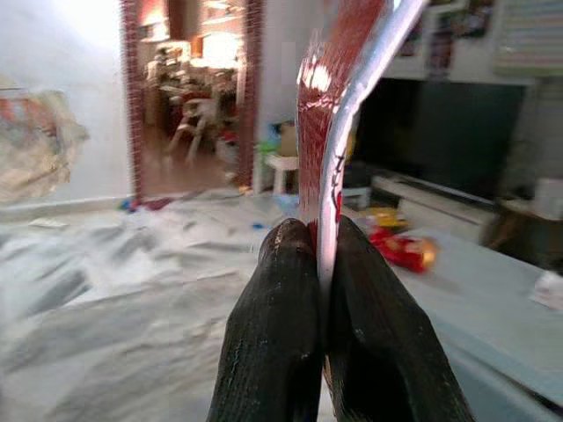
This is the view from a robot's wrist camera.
From this vantage point, how far off is the point at column 62, row 408? Tell me briefly. -> 102.4 cm from the camera.
Depth-wise, which is further back, the point at column 387, row 28 or the point at column 504, row 325? Tell me briefly. -> The point at column 504, row 325.
How far do you reckon the point at column 329, row 230 is from the point at column 502, row 313? Tell me briefly. -> They're about 101.2 cm apart.
Give me the depth of the point at column 502, row 313. Tell me briefly. -> 88.4 cm from the camera.
Range to the point at column 392, row 244? Tell me briefly. -> 102.1 cm, roughly.
